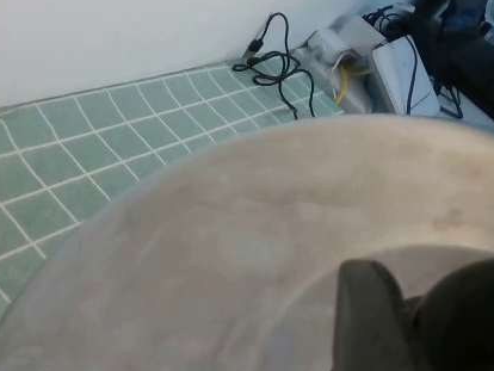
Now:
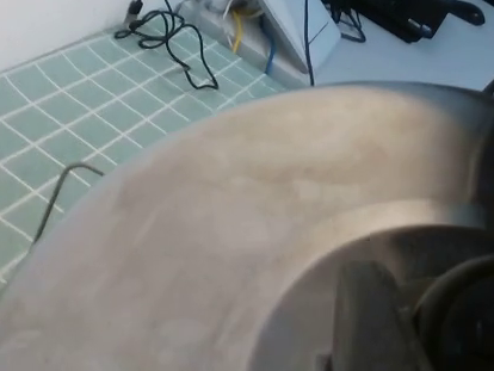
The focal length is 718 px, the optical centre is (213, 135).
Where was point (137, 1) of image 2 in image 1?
[259, 40]
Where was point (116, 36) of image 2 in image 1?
[234, 68]
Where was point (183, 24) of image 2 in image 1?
[296, 69]
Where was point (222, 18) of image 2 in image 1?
[331, 70]
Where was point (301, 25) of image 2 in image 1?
[405, 91]
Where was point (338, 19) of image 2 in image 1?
[438, 92]
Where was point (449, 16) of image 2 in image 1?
out of view
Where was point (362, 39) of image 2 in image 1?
[459, 116]
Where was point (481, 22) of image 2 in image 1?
out of view
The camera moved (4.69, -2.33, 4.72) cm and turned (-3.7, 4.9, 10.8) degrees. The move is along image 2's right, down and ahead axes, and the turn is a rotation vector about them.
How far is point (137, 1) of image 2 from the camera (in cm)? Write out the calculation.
In image 1: (259, 40)
Lens distortion: small
With the camera's turn undone = (259, 40) rotated by (3.7, -4.9, -10.8) degrees = (175, -9)
Shift in x = 175 − 137 = 38 px
Pixels from centre = 175 − 213 = -38 px
Depth = (focal length × move right − pixels from centre × move ahead) / shift = (718 × 4.69 − (-38) × 4.72) / 38 = (3367.42 − (-179.36)) / 38 = 3546.78 / 38 = 93.3 cm
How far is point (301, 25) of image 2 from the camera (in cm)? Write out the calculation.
In image 1: (405, 91)
Lens distortion: small
With the camera's turn undone = (405, 91) rotated by (3.7, -4.9, -10.8) degrees = (326, 16)
Shift in x = 326 − 301 = 25 px
Pixels from centre = 326 − 213 = 113 px
Depth = (focal length × move right − pixels from centre × move ahead) / shift = (718 × 4.69 − 113 × 4.72) / 25 = (3367.42 − 533.36) / 25 = 2834.06 / 25 = 113.4 cm
